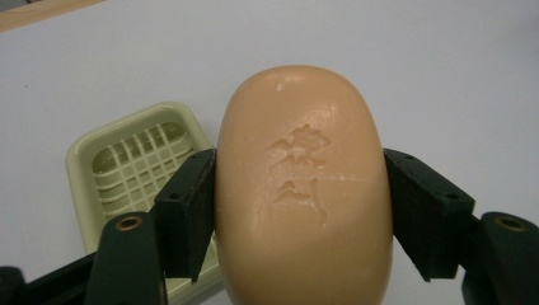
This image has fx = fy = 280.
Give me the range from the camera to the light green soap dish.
Around 7.4 inches
